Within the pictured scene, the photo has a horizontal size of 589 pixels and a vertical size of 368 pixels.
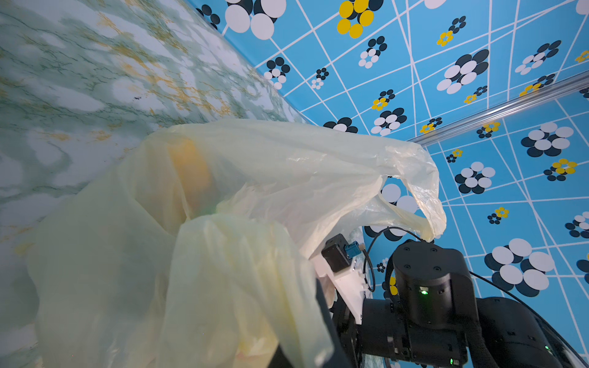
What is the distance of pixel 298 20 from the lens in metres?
0.488

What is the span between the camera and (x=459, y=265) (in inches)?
8.08

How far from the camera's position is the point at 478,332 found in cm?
19.9

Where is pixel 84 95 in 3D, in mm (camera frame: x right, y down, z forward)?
(-258, -81, 237)

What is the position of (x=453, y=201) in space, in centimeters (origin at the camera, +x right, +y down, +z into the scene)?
(52.0, 10.3, 73.3)

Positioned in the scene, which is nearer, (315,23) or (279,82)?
(315,23)

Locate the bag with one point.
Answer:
[255,178]

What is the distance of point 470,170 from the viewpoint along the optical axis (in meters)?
0.736

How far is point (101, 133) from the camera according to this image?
9.44 inches

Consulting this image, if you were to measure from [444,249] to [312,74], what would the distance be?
531 millimetres

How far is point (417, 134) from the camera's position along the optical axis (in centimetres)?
84.7

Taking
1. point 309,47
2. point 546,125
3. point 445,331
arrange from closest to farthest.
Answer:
point 445,331 < point 309,47 < point 546,125

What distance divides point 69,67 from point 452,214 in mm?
952

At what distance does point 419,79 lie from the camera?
636mm

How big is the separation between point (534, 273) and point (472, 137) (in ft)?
1.416

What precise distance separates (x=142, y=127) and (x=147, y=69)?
0.300 ft

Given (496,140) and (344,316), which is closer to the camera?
(344,316)

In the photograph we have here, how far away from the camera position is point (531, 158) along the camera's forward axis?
65.1cm
